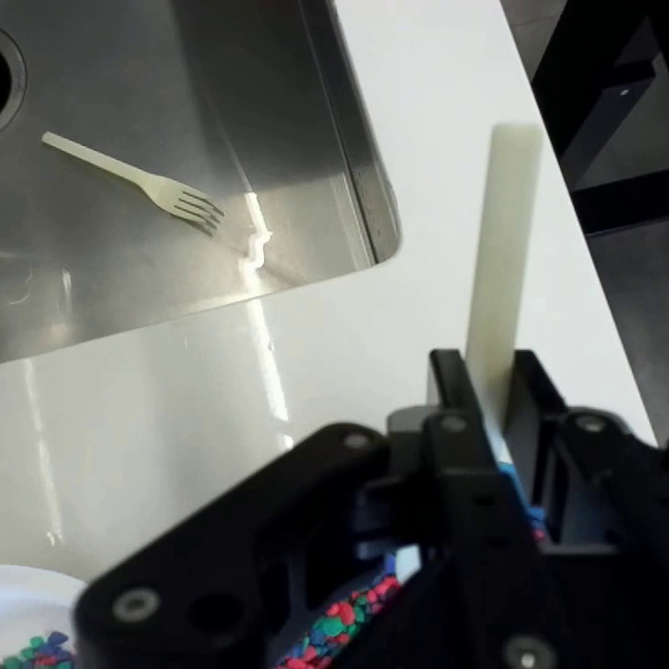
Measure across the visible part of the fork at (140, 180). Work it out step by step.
Real size ≈ 15.3 cm
Edges: (44, 135), (221, 219)
Apparent size = √((221 - 44)² + (219 - 135)²) = 196 px
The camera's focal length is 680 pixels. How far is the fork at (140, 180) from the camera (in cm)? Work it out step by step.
Depth = focal length × real size / apparent size = 680 × 15.3 / 196 = 53.1 cm
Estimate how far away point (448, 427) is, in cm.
12.6
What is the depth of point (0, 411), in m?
0.315
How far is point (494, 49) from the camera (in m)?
0.354
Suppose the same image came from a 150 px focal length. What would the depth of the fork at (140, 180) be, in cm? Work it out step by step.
Depth = focal length × real size / apparent size = 150 × 15.3 / 196 = 11.7 cm
